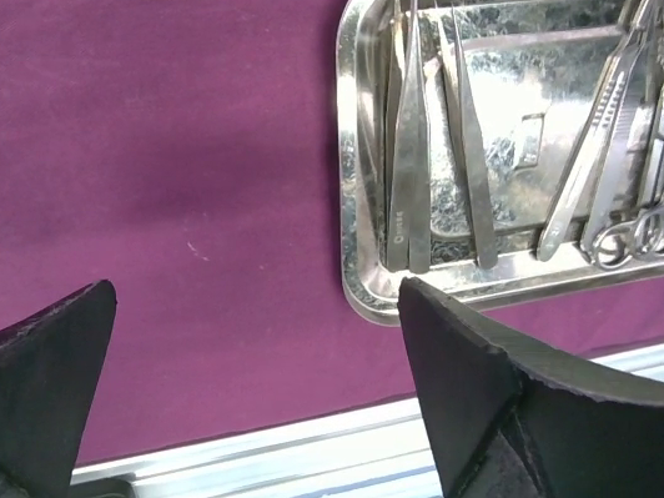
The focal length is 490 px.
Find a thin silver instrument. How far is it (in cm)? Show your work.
Location: (410, 200)
Opposite edges: (408, 29), (408, 267)
Apparent span = 267 - 29 = 238 px
Actual span ≈ 11.0 cm
Depth = focal length * actual span / apparent span = 490 * 11.0 / 238 = 22.6 cm
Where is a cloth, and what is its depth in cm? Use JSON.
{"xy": [105, 75], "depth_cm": 18.2}
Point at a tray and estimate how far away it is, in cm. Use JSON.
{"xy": [538, 1], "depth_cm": 19.8}
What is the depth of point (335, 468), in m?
0.294
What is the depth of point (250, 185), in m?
0.210
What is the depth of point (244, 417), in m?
0.265
